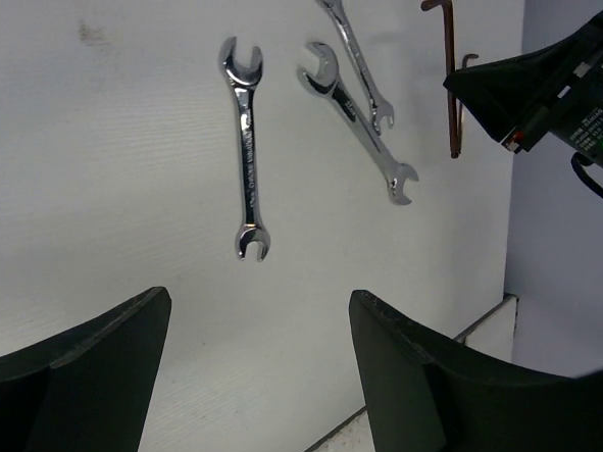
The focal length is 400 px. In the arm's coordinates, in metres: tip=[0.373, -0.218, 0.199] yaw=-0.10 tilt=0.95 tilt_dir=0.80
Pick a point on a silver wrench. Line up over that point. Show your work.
Silver wrench: pixel (324, 84)
Going straight down, the gripper lands at: (107, 239)
Gap right in the image ≈ 0.195 m
Gap up in the image ≈ 0.125 m
Image right, in the arm's axes = (cos(yaw), sin(yaw)) = (cos(-0.10), sin(-0.10)) = (0.995, -0.100)
Image up, in the arm's axes = (-sin(yaw), cos(yaw)) = (0.100, 0.995)
Move = gap right · image right + gap up · image up = 0.195 · (0.995, -0.100) + 0.125 · (0.100, 0.995) = (0.207, 0.105) m
New position = tip + move = (0.373, -0.218) + (0.207, 0.105) = (0.580, -0.113) m
Distance to move = √(0.207² + 0.105²) = 0.232 m
Lined up before moving (within 0.02 m)? 0.232 ≥ 0.02, so no
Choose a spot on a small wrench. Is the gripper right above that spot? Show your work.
Small wrench: pixel (243, 79)
Going straight down, the gripper lands at: (107, 239)
Gap right in the image ≈ 0.110 m
Gap up in the image ≈ 0.119 m
Image right, in the arm's axes = (cos(yaw), sin(yaw)) = (cos(-0.10), sin(-0.10)) = (0.995, -0.100)
Image up, in the arm's axes = (-sin(yaw), cos(yaw)) = (0.100, 0.995)
Move = gap right · image right + gap up · image up = 0.110 · (0.995, -0.100) + 0.119 · (0.100, 0.995) = (0.121, 0.107) m
New position = tip + move = (0.373, -0.218) + (0.121, 0.107) = (0.494, -0.111) m
Distance to move = √(0.121² + 0.107²) = 0.162 m
Lined up (within 0.02 m)? 0.162 ≥ 0.02, so no
